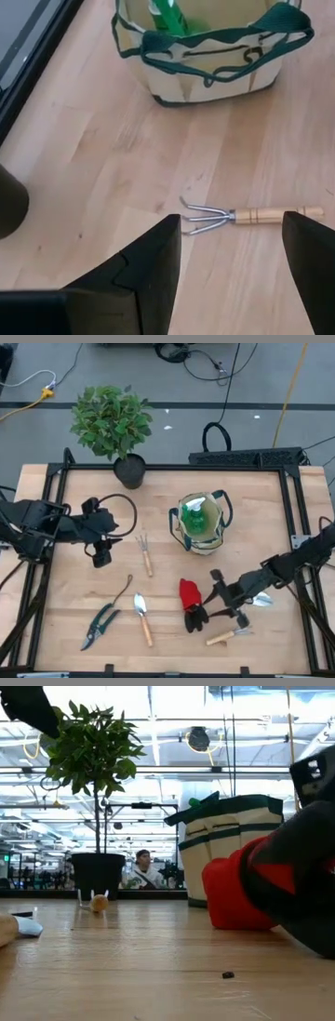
The approach depth from the fingertips to the fork located at (250, 216) is about 19.7 centimetres.
With the gripper as reference, the fork located at (250, 216) sits to the right.
